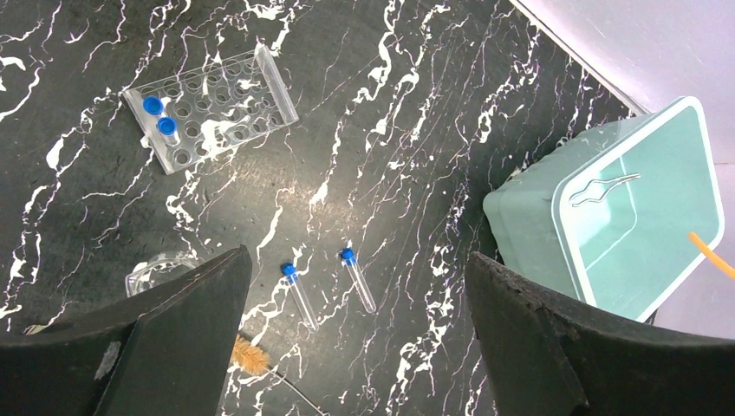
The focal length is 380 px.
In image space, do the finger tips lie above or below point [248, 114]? below
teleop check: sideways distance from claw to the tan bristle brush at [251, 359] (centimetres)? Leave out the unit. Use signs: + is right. -11.1
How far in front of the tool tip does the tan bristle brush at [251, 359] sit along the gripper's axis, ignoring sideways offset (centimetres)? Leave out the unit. 4.8
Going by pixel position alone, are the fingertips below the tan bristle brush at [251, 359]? no
